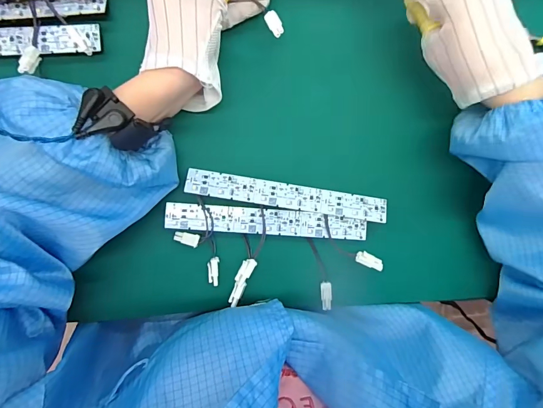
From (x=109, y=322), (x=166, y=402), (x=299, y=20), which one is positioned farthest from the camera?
(x=109, y=322)

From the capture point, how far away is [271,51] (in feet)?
1.08

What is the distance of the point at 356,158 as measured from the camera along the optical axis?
35.5 centimetres

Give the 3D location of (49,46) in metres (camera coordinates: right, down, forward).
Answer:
(-0.197, -0.140, 0.328)

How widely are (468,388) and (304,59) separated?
0.31 m

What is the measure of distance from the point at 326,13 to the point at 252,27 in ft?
0.22

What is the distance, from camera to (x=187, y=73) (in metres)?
0.28

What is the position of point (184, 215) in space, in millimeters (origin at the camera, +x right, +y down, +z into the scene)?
(-82, 10, 347)

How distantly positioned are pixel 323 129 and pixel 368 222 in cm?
10.2

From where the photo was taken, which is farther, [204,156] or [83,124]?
[204,156]

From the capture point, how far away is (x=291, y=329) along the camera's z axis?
270mm

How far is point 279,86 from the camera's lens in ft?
1.10

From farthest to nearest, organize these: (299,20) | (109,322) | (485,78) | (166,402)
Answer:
1. (109,322)
2. (299,20)
3. (485,78)
4. (166,402)

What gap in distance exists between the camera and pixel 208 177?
343mm

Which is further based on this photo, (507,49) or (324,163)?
(324,163)

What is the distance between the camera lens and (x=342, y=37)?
1.073 feet

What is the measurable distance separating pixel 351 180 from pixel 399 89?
9.8 centimetres

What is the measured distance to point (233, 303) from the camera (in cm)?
35.6

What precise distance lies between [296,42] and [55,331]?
334mm

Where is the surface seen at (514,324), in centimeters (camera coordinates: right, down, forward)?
(25.6, 12.7, 37.0)

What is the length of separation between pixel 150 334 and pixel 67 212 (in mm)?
169

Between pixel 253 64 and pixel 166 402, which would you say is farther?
pixel 253 64

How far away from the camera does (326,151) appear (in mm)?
354
